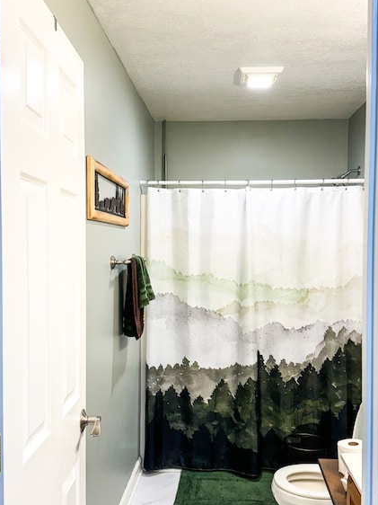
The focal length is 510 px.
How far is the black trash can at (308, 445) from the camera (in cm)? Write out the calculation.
Opposite edges: (284, 447), (326, 447)
Physical size: about 27.2 cm
Size in pixels = 326 - 284 = 42 px
Depth = focal length * physical size / size in pixels = 510 * 27.2 / 42 = 330.3 cm
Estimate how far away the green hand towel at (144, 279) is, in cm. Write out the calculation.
Opposite edges: (135, 255), (144, 308)
Physical size: about 29.8 cm
Size in pixels = sqrt((144 - 135)^2 + (308 - 255)^2) = 54 px
Depth = focal length * physical size / size in pixels = 510 * 29.8 / 54 = 281.4 cm
